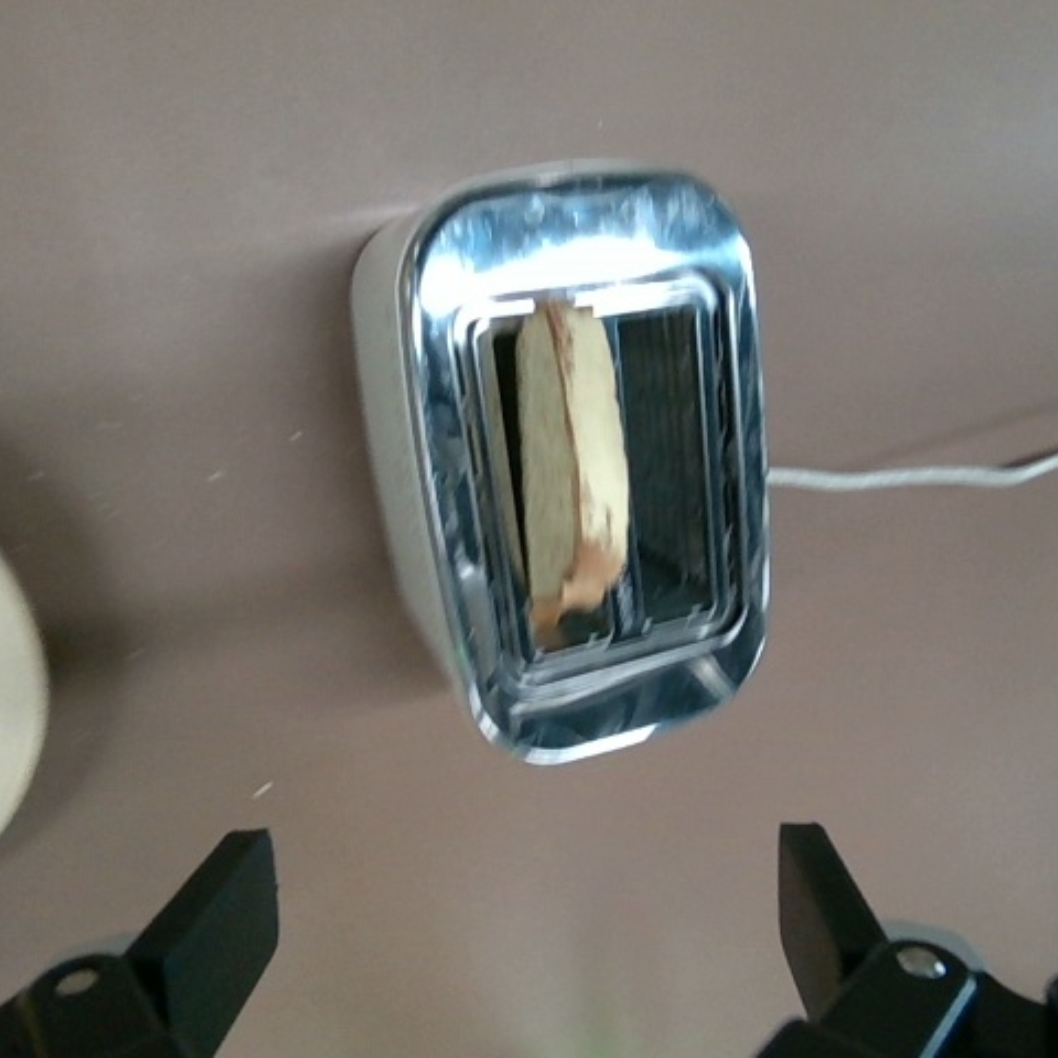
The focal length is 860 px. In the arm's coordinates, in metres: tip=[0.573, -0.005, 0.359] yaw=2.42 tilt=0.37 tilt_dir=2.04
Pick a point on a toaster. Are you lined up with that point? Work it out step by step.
Toaster: pixel (635, 243)
Spot straight below the gripper: (346, 493)
Gap right in the image ≈ 0.102 m
Gap up in the image ≈ 0.125 m
Image right, in the arm's axes = (cos(yaw), sin(yaw)) = (cos(2.42), sin(2.42)) = (-0.751, 0.661)
Image up, in the arm's axes = (-sin(yaw), cos(yaw)) = (-0.661, -0.751)
Move = gap right · image right + gap up · image up = 0.102 · (-0.751, 0.661) + 0.125 · (-0.661, -0.751) = (-0.159, -0.026) m
Goal = tip + move = (0.573, -0.005) + (-0.159, -0.026) = (0.414, -0.031) m
Length of the move = √((-0.159)² + (-0.026)²) = 0.161 m
Lined up (within 0.02 m)? 0.161 ≥ 0.02, so no
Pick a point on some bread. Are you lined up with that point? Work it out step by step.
Bread: pixel (567, 395)
Spot straight below the gripper: (346, 493)
Gap right in the image ≈ 0.059 m
Gap up in the image ≈ 0.071 m
Image right, in the arm's axes = (cos(yaw), sin(yaw)) = (cos(2.42), sin(2.42)) = (-0.751, 0.661)
Image up, in the arm's axes = (-sin(yaw), cos(yaw)) = (-0.661, -0.751)
Move = gap right · image right + gap up · image up = 0.059 · (-0.751, 0.661) + 0.071 · (-0.661, -0.751) = (-0.091, -0.014) m
Goal = tip + move = (0.573, -0.005) + (-0.091, -0.014) = (0.482, -0.019) m
Length of the move = √((-0.091)² + (-0.014)²) = 0.092 m
Lined up (within 0.02 m)? 0.092 ≥ 0.02, so no
